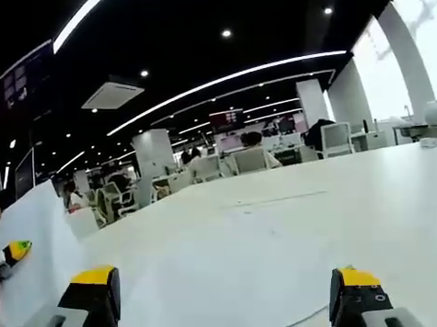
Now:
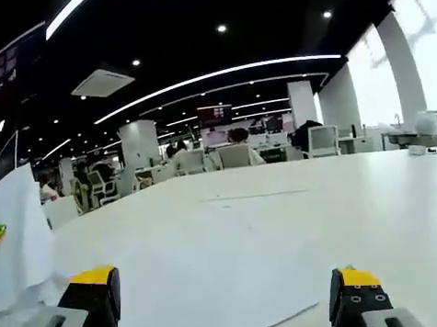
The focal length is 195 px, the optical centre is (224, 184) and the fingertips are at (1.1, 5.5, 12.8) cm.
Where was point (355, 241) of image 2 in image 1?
[370, 239]
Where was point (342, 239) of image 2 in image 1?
[358, 238]
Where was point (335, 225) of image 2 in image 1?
[352, 225]
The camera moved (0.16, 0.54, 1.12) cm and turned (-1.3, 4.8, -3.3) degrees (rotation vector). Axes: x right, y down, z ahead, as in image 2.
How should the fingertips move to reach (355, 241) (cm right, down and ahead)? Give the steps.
Same point in image 1: (370, 239)
Lens distortion: too large to triangulate
Depth by eye ≈ 18.4 cm
Right of the camera ≈ 15.4 cm
Down from the camera ≈ 6.6 cm
From the fingertips = (right, down, depth) − fingertips = (15.4, 6.6, 18.4) − (1.1, 5.5, 12.8) = (14.3, 1.1, 5.6) cm
Would closing now pinch that exact spot? no
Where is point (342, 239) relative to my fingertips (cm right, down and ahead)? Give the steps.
Same point in image 1: (358, 238)
Lens distortion: too large to triangulate
Depth by eye ≈ 19.7 cm
Right of the camera ≈ 14.2 cm
Down from the camera ≈ 6.6 cm
From the fingertips = (right, down, depth) − fingertips = (14.2, 6.6, 19.7) − (1.1, 5.5, 12.8) = (13.1, 1.1, 6.9) cm
Would closing now pinch that exact spot? no
